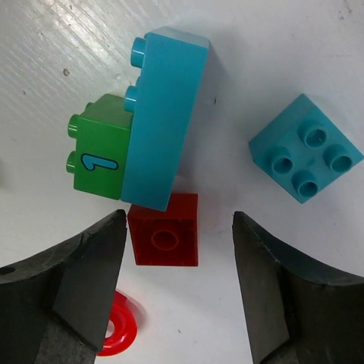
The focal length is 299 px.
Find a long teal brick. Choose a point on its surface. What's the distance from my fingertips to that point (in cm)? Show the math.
Where the fingertips would meet: at (178, 217), depth ≈ 14.9 cm
Long teal brick: at (165, 114), depth ≈ 10.0 cm
Ahead = object depth - fingertip depth = 10.0 - 14.9 = -4.9 cm
Right of the fingertips ≈ -0.2 cm
Down from the fingertips ≈ -4.1 cm
Total distance = sqrt(ahead^2 + right^2 + down^2) = sqrt((-4.9)^2 + (-0.2)^2 + (-4.1)^2) = 6.4 cm
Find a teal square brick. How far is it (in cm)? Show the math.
Pixel: (305, 158)
Opposite edges: (273, 120), (331, 182)
Span in the image = sqrt((331 - 273)^2 + (182 - 120)^2) = 85 px
Real span ≈ 3.5 cm
Depth = focal length * real span / span in the image = 299 * 3.5 / 85 = 12.3 cm
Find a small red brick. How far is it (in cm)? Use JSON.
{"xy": [164, 240], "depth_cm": 14.3}
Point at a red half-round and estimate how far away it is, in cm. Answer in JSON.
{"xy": [119, 334], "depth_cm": 20.0}
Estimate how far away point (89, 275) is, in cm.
9.7
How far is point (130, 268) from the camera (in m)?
0.183
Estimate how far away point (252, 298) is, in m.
0.101
